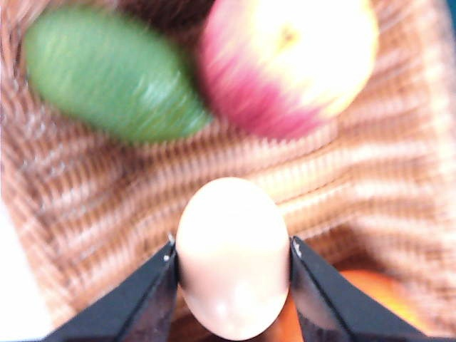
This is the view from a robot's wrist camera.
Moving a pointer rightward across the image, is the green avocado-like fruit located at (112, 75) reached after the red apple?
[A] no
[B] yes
A
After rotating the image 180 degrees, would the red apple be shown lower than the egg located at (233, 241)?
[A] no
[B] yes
B
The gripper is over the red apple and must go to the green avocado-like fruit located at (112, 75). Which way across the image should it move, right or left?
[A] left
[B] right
A
